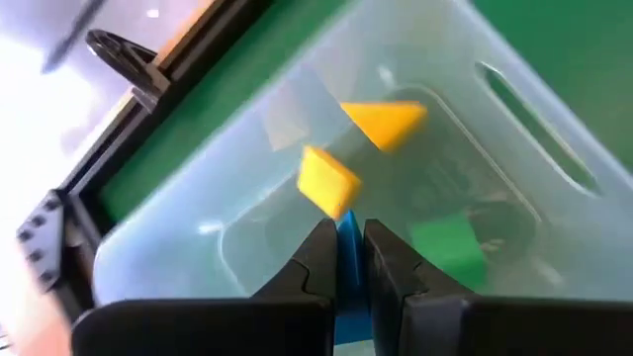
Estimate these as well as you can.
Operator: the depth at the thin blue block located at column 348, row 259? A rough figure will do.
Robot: Around 9cm.
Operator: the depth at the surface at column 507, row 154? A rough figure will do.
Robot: Around 16cm.
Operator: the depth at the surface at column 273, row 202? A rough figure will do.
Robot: Around 21cm.
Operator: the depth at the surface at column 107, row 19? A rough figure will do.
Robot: Around 25cm.
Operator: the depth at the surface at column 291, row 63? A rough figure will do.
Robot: Around 20cm.
